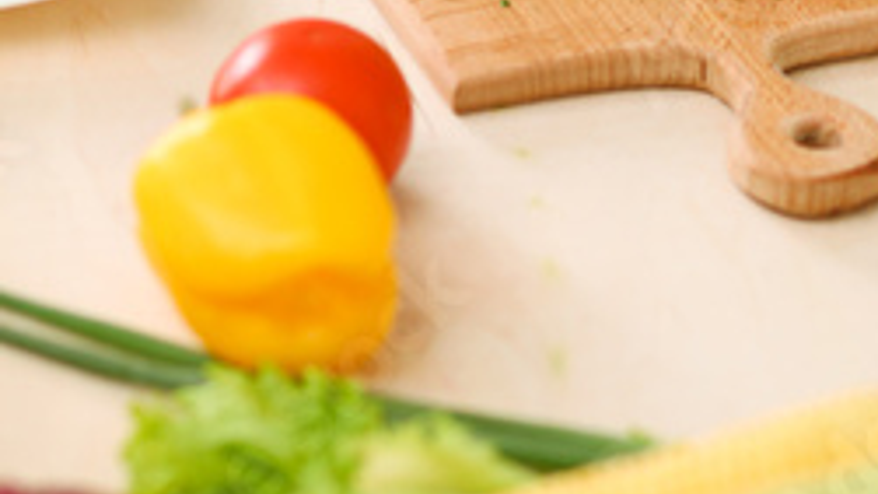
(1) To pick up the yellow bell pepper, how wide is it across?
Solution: 3.5 in.
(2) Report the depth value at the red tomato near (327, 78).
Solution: 36.7 in.
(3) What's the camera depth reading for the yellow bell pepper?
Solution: 34.1 in.
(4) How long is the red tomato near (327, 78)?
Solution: 2.3 in.
